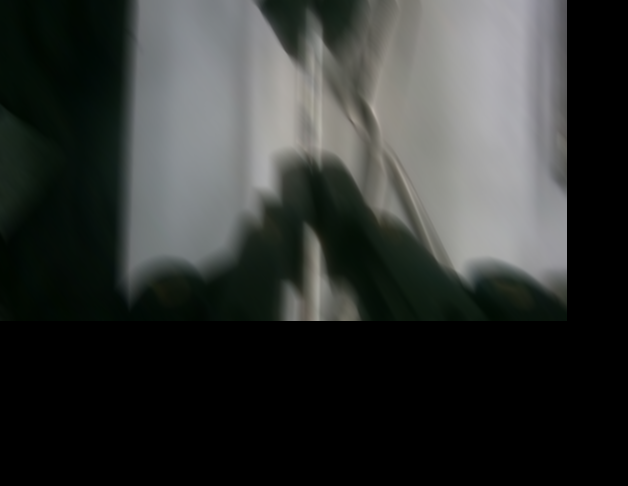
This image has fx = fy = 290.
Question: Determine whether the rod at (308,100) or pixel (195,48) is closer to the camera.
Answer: the rod at (308,100)

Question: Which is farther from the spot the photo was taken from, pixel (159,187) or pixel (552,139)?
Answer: pixel (552,139)

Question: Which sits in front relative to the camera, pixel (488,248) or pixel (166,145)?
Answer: pixel (166,145)

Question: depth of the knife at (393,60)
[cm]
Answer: 17.7 cm

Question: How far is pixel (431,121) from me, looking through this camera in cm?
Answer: 18.2 cm

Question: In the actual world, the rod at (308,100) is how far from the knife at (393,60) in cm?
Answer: 10.8 cm

